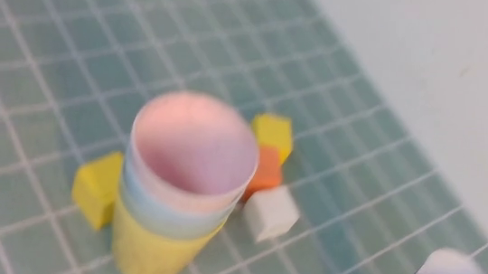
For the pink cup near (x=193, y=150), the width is 3.0 inches.
